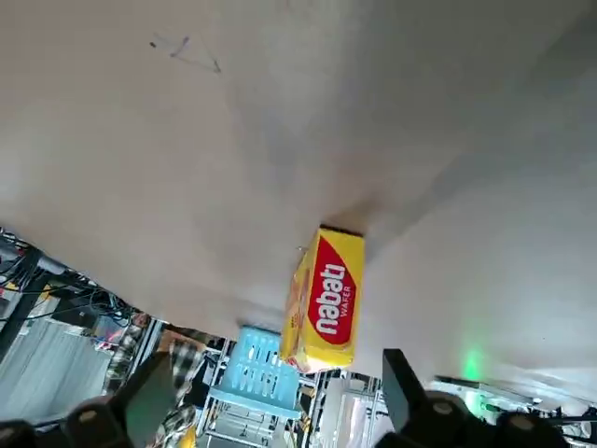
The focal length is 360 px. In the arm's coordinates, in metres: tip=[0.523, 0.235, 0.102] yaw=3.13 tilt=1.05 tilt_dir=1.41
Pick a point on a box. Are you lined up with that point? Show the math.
Box: pixel (327, 301)
Where the gripper would land, going straight down: (332, 159)
Gap right in the picture ≈ 0.016 m
Gap up in the picture ≈ -0.082 m
Picture right, in the arm's axes = (cos(yaw), sin(yaw)) = (cos(3.13), sin(3.13)) = (-1.000, 0.012)
Picture up, in the arm's axes = (-sin(yaw), cos(yaw)) = (-0.012, -1.000)
Move = gap right * picture right + gap up * picture up = 0.016 * (-1.000, 0.012) + (-0.082) * (-0.012, -1.000) = (-0.015, 0.082) m
New position = tip + move = (0.523, 0.235) + (-0.015, 0.082) = (0.508, 0.317) m
Distance to move = sqrt((-0.015)^2 + 0.082^2) = 0.083 m
Lined up (within 0.02 m)? 0.083 >= 0.02, so no
